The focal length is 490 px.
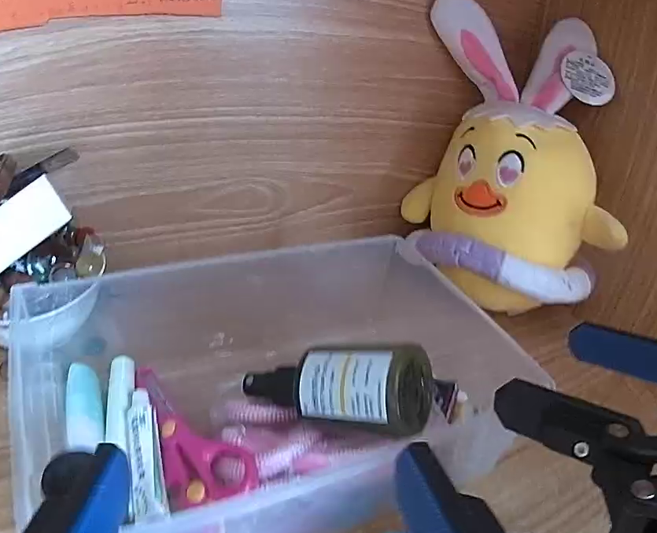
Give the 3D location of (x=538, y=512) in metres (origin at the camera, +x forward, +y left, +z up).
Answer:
(0.247, -0.133, -0.143)

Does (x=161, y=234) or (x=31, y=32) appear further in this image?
(x=161, y=234)

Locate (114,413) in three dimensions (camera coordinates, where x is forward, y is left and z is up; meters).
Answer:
(0.235, 0.116, -0.079)

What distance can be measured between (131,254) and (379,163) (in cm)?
23.5

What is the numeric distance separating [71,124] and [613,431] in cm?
35.2

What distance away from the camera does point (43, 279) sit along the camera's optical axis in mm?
267

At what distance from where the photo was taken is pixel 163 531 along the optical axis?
135 mm

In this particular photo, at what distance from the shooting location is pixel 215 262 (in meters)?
0.280

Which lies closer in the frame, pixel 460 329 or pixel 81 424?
pixel 81 424

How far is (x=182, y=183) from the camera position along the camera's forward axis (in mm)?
362

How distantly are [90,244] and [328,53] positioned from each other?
0.767 feet

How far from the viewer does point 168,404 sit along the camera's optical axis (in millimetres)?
260

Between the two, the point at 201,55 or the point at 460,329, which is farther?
the point at 201,55

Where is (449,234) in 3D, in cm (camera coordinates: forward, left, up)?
(37.2, -9.5, 2.6)

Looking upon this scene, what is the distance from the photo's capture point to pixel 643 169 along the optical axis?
0.356 meters

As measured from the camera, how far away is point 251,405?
0.792ft

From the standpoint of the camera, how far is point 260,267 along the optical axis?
298mm

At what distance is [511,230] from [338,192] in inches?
6.28

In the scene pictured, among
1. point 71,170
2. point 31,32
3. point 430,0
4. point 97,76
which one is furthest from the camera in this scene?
point 430,0

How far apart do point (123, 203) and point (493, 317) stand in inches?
12.80

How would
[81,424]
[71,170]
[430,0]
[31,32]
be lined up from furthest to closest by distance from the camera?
1. [430,0]
2. [71,170]
3. [31,32]
4. [81,424]

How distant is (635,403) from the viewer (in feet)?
1.129

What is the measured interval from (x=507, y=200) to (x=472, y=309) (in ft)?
0.388
